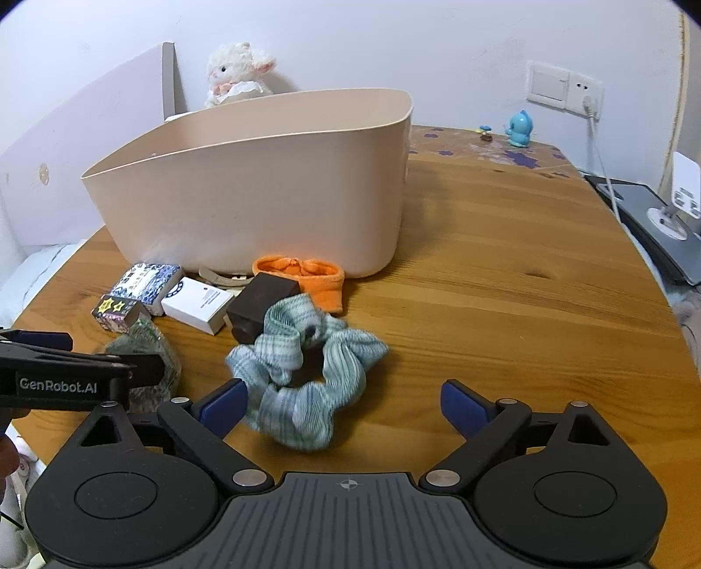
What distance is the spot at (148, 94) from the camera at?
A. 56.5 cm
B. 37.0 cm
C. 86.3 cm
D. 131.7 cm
A
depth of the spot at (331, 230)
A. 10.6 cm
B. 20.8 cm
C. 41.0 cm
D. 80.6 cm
B
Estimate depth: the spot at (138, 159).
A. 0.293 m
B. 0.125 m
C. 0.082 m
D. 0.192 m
A
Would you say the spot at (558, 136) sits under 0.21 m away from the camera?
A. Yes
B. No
B
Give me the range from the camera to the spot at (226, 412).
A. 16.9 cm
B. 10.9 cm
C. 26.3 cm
B
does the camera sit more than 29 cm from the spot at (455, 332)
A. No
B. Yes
A
